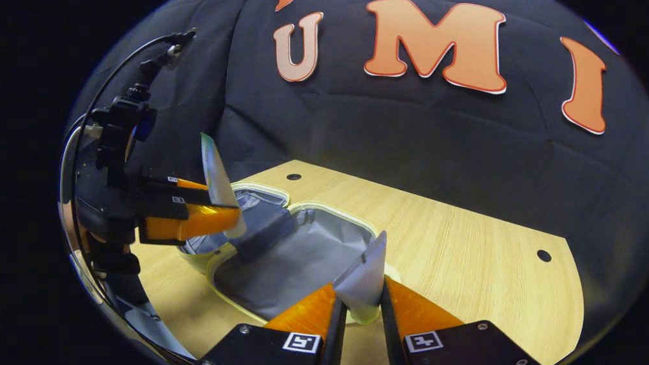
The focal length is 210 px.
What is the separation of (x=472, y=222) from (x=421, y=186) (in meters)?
0.189

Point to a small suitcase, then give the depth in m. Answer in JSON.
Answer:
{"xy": [293, 262], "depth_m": 0.344}

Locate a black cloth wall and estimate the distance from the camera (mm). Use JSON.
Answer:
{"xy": [396, 134], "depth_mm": 520}

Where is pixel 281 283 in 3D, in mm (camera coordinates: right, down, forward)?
(-77, 184, 300)

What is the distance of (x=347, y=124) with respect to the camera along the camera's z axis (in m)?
0.610

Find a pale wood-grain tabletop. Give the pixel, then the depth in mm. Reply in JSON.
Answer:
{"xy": [461, 244], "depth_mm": 364}

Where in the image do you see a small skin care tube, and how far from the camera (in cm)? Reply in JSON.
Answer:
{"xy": [364, 276], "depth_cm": 9.7}

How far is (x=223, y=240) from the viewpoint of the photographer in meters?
0.370

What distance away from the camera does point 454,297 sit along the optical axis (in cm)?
24.8

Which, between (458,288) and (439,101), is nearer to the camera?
(458,288)

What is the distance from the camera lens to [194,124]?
0.800 metres

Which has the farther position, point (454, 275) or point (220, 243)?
point (220, 243)

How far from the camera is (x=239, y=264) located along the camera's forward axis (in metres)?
0.311

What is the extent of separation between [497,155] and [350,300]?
0.485 m

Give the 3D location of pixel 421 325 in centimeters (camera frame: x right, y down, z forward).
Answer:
(4.0, 7.3, 6.4)

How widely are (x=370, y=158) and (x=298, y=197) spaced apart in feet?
0.823

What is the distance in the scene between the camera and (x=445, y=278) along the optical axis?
11.50 inches

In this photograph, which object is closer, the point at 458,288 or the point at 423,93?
the point at 458,288

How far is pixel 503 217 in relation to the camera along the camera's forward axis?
40.1cm

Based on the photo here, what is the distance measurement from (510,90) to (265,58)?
851 millimetres

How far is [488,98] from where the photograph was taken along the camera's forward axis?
31.0cm
